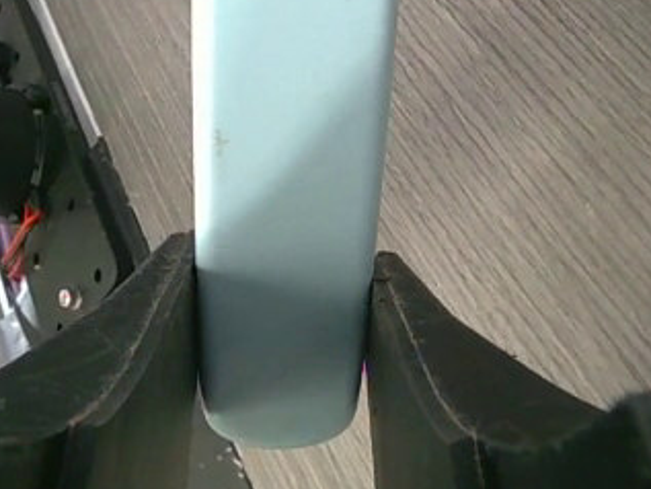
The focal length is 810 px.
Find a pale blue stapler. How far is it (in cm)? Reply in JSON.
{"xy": [292, 85], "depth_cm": 11.0}
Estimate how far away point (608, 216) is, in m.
0.196
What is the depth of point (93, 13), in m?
0.384
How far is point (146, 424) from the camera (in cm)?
9.2
